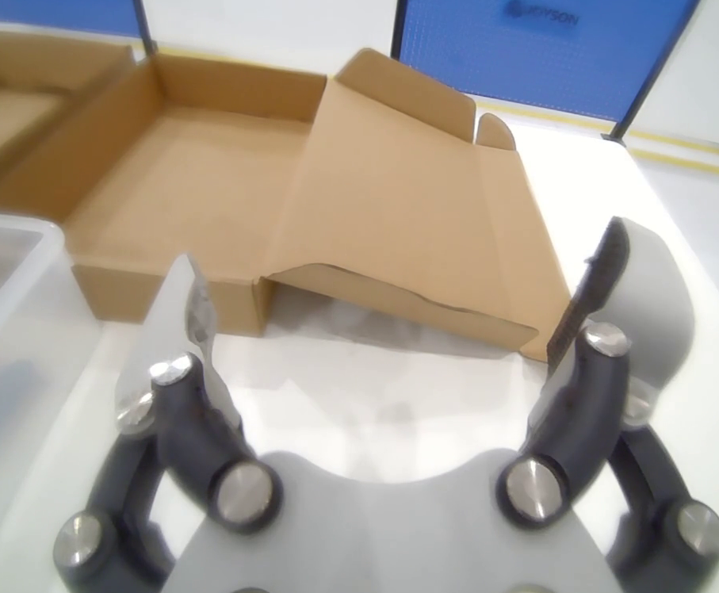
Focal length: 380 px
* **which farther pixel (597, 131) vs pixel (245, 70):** Pixel (597, 131).
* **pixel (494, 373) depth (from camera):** 11.8 inches.
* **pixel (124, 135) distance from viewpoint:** 16.2 inches.
